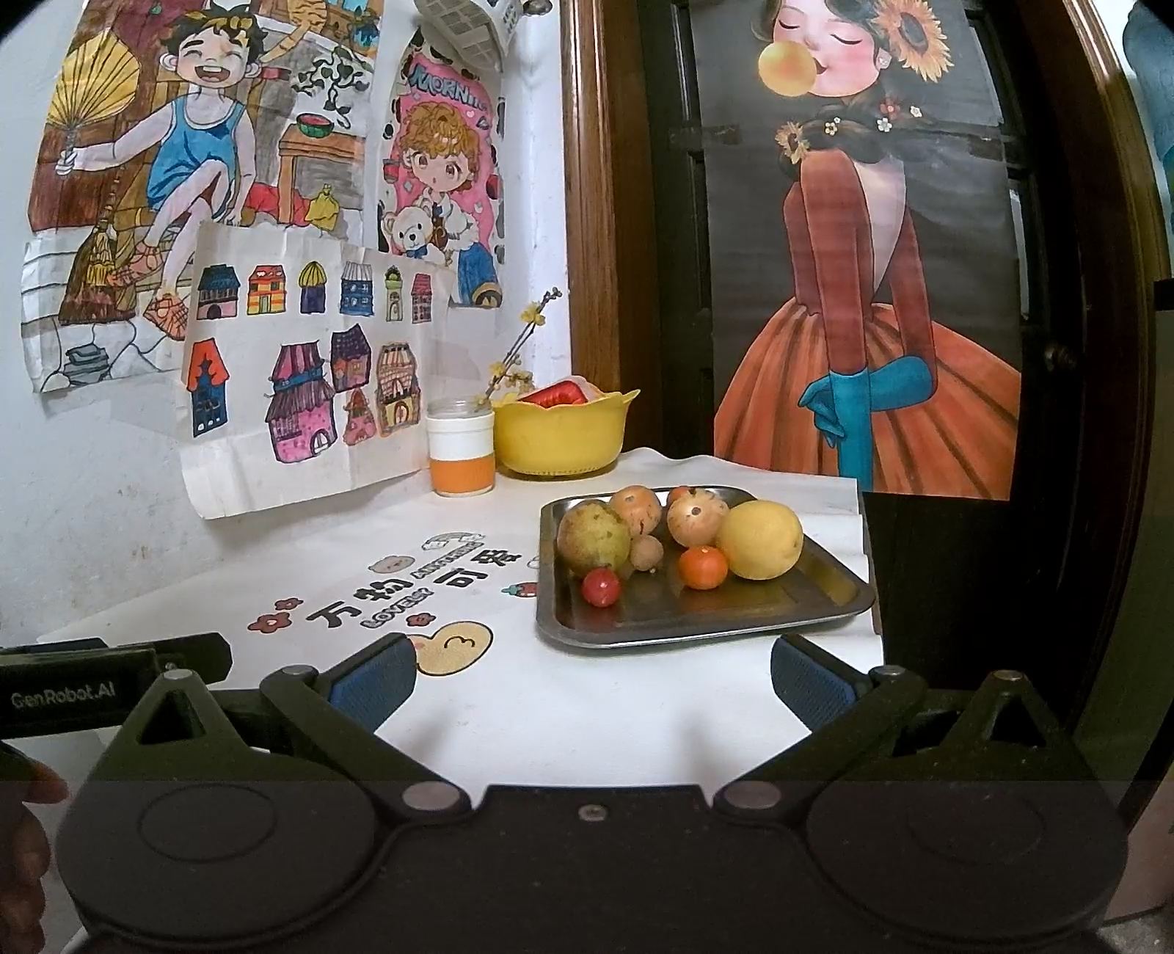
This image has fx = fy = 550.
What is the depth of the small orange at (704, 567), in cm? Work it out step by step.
True size ≈ 3.3 cm
Edges: (679, 571), (727, 564)
Size in pixels = √((727 − 679)² + (571 − 564)²) = 49 px
Depth = focal length × true size ÷ size in pixels = 550 × 3.3 ÷ 49 = 37.0 cm
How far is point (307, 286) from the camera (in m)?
0.449
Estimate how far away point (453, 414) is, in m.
0.620
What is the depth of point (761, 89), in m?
0.792
